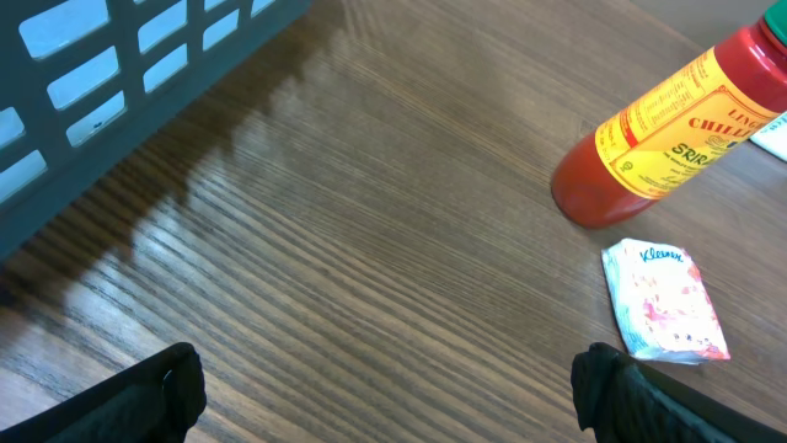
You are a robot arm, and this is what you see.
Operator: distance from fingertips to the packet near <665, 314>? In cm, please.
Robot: Close to 21.6 cm.
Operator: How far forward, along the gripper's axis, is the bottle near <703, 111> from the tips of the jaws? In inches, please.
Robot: Approximately 5.2 in.
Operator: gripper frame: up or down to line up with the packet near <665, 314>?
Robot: It's down.
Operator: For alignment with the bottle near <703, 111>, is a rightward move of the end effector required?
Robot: Yes.
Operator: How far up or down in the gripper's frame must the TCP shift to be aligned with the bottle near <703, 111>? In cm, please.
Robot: It's 3.5 cm up in the gripper's frame.
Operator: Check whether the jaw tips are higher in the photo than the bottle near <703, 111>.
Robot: No.
